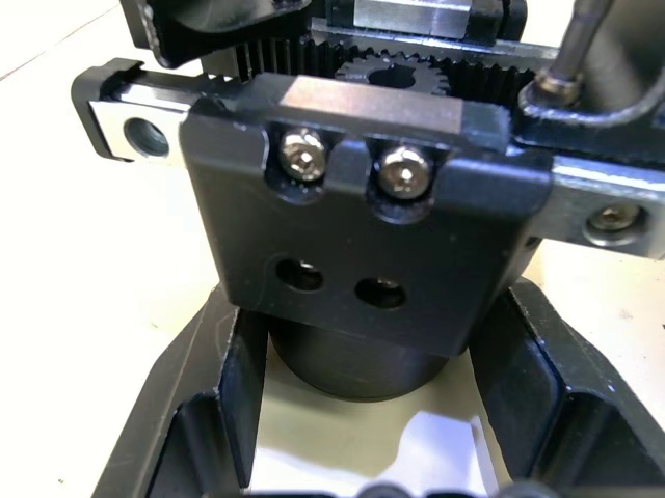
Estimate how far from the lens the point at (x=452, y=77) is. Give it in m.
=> 0.064 m
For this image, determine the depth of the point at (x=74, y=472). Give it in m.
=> 0.078 m
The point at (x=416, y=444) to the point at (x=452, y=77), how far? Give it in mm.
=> 69 mm
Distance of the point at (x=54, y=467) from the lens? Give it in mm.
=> 79 mm
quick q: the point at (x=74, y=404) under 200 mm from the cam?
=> yes
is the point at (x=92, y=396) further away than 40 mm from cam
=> yes
